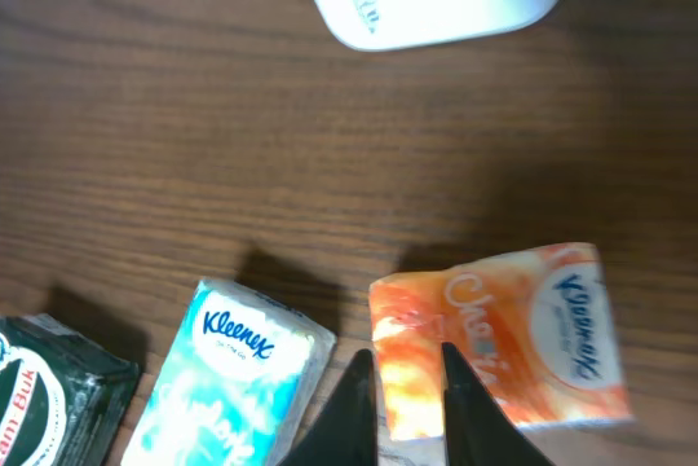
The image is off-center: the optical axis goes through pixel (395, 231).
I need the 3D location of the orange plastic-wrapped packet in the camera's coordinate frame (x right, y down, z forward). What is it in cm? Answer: [3.4, 2.1, 12.0]
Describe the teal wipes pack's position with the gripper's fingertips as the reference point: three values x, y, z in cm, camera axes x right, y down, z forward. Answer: [-5.0, 0.8, 4.8]
